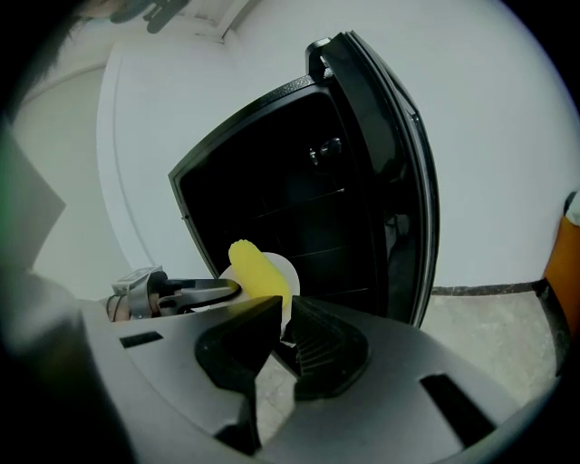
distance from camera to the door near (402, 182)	109 mm
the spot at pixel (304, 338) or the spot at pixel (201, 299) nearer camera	the spot at pixel (304, 338)
